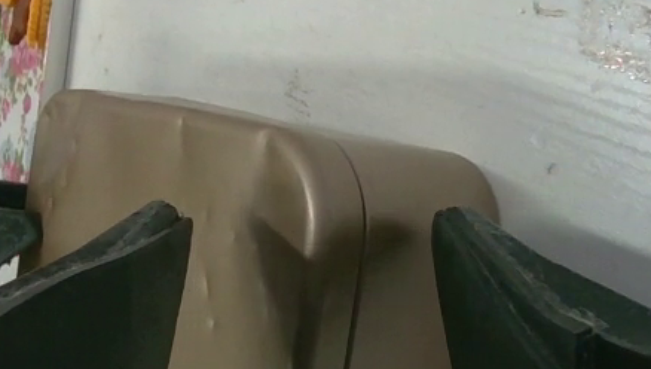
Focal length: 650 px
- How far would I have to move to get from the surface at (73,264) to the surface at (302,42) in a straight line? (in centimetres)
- roughly 15.7 centimetres
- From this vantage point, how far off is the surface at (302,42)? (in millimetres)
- Approximately 242 millimetres.
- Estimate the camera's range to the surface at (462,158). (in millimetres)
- It's about 183 millimetres away.
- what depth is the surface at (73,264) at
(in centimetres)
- Somewhere near 10.3 centimetres.
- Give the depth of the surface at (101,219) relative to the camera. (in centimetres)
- About 21.2 centimetres from the camera.
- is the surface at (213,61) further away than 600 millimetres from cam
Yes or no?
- no
